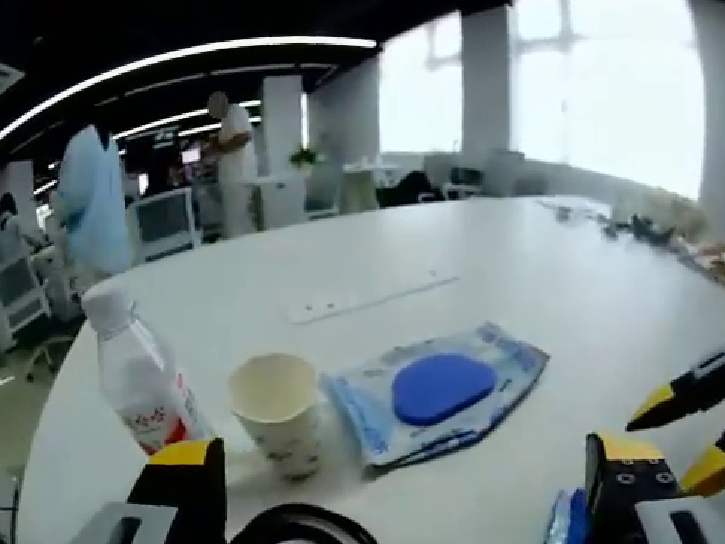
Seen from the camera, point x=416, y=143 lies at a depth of 369.8 centimetres.
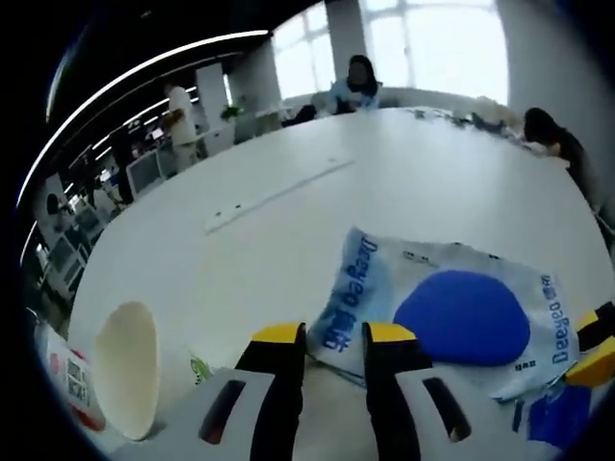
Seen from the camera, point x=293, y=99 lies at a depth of 322.7 centimetres.
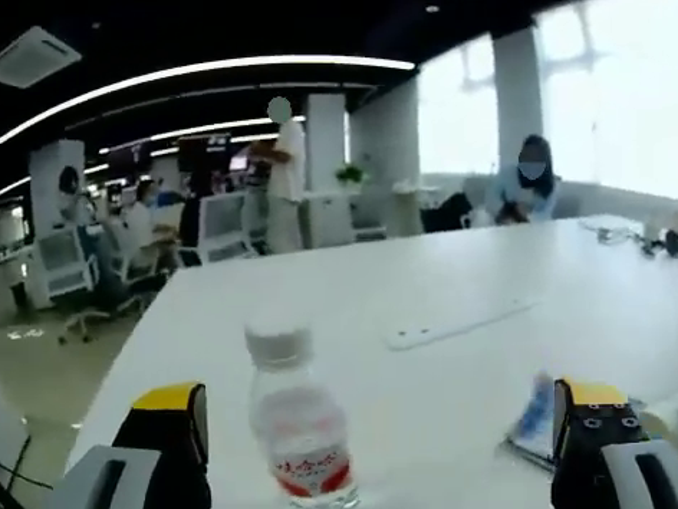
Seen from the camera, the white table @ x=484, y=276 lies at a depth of 62.9 centimetres.
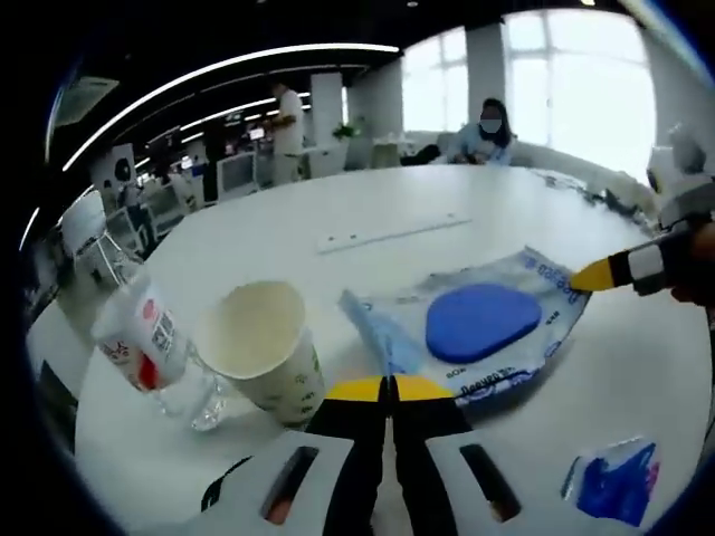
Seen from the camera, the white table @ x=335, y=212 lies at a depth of 47.3 centimetres.
